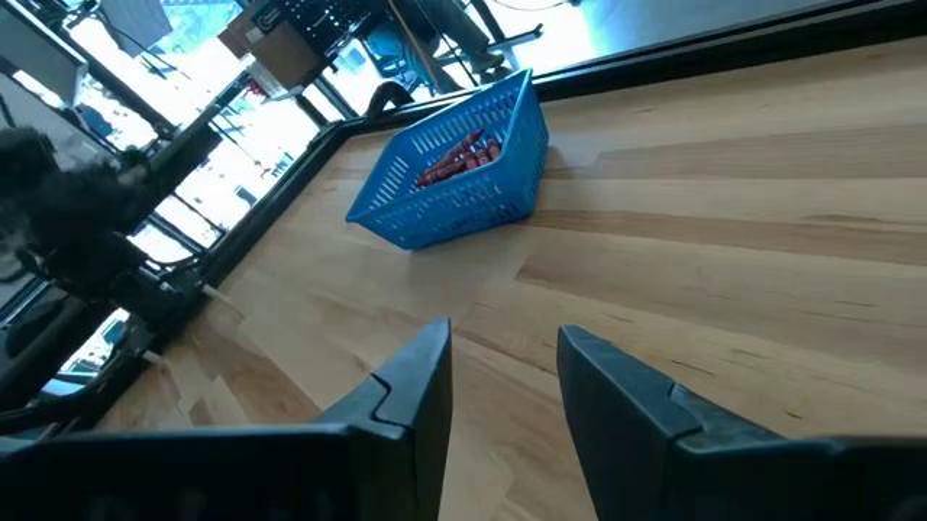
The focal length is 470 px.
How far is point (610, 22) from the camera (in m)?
2.602
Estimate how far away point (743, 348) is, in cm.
18.9
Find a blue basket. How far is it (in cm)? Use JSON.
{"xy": [481, 200], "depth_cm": 32.1}
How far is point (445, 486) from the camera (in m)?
0.230
